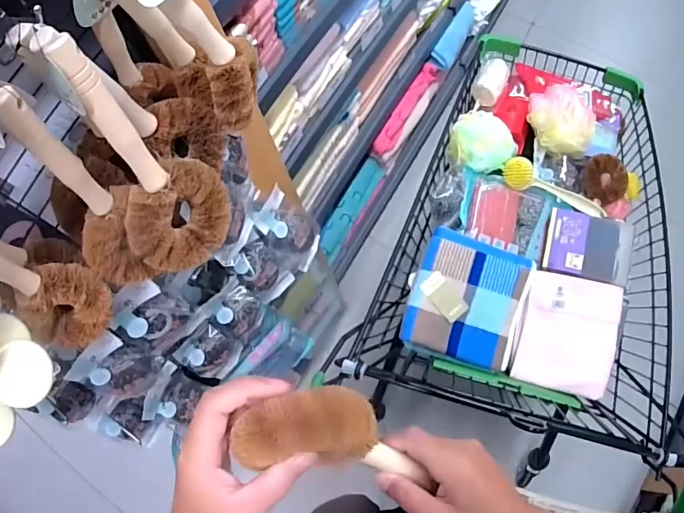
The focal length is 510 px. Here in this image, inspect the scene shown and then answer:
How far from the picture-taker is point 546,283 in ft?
2.805

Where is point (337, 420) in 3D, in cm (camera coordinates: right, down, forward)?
(-0.2, 9.0, 27.1)

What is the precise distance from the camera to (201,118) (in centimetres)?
43.2

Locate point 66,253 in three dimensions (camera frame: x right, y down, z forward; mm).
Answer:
(-246, -8, 407)

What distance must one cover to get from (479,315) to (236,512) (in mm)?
604

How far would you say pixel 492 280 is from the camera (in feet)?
2.655

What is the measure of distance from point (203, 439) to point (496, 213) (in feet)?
2.472

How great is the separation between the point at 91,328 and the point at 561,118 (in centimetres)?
84.1

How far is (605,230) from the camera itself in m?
0.831

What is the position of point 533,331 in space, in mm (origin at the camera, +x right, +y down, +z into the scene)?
(338, 125, 839)

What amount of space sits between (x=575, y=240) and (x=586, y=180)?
14.5 cm

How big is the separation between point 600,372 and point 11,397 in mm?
870

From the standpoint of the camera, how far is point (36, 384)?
0.356 m

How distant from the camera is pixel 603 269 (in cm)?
82.7

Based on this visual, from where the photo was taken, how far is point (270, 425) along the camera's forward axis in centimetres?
26.3

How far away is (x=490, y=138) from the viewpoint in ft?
2.913

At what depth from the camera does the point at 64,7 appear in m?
0.333
